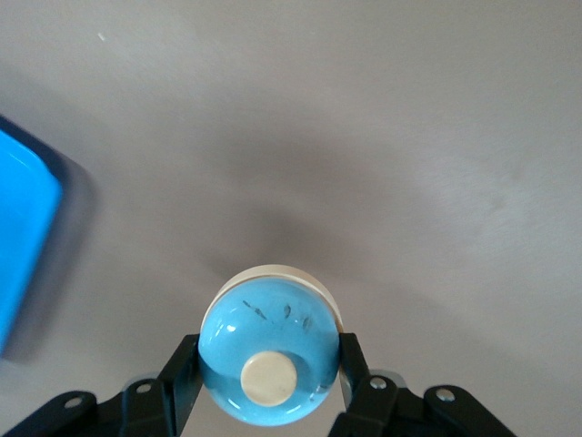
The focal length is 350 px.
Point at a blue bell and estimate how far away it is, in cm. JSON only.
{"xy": [270, 360], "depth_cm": 12.2}
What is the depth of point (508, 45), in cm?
22.1
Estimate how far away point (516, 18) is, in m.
0.219
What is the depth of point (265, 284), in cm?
13.9
